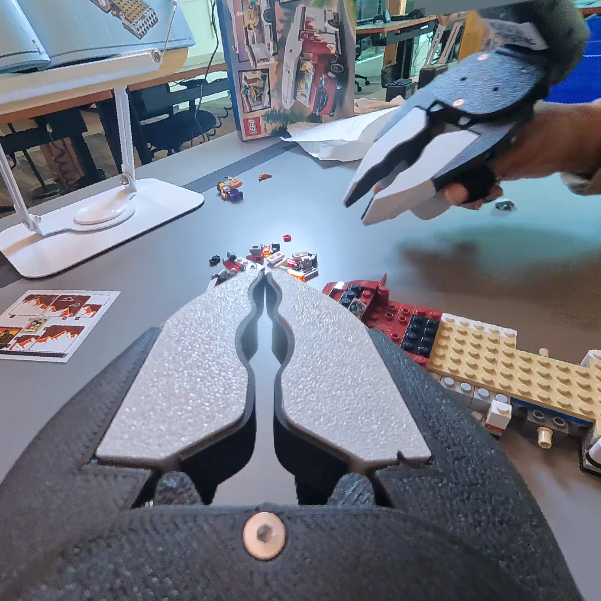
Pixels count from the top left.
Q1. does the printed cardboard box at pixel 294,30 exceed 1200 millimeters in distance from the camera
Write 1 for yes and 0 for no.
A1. 0

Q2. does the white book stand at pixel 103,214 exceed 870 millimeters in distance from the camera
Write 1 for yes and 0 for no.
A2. 0

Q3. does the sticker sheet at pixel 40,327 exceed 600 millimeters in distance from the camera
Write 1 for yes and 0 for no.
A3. 0

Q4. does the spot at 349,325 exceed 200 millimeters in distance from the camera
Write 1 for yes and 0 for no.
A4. 0

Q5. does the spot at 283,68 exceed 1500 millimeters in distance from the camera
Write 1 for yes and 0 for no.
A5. 0

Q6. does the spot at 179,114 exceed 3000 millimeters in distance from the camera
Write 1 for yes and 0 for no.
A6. 0

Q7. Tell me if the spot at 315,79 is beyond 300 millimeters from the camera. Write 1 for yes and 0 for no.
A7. 1

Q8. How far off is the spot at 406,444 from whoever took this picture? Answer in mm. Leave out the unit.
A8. 69

